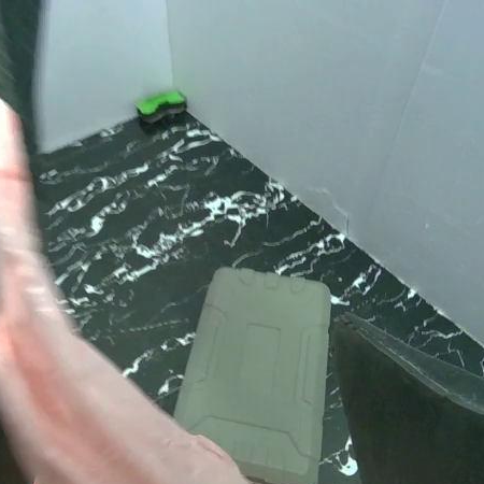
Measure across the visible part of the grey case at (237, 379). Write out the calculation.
Physical size ≈ 11.9 cm
Opposite edges: (185, 372), (325, 391)
Apparent size = sqrt((325 - 185)^2 + (391 - 372)^2) = 141 px
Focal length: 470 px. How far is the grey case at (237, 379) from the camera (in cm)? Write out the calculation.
Distance = focal length * physical size / apparent size = 470 * 11.9 / 141 = 39.7 cm
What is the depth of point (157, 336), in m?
0.48
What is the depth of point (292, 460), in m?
0.35
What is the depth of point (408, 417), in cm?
9.4
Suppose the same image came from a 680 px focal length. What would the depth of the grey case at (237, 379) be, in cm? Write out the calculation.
Distance = focal length * physical size / apparent size = 680 * 11.9 / 141 = 57.4 cm
